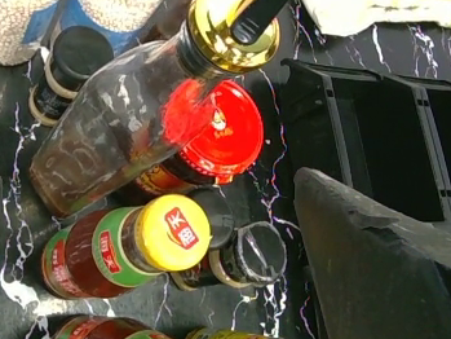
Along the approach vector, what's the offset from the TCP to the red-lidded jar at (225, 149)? 10.2 centimetres
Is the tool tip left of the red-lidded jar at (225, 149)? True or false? true
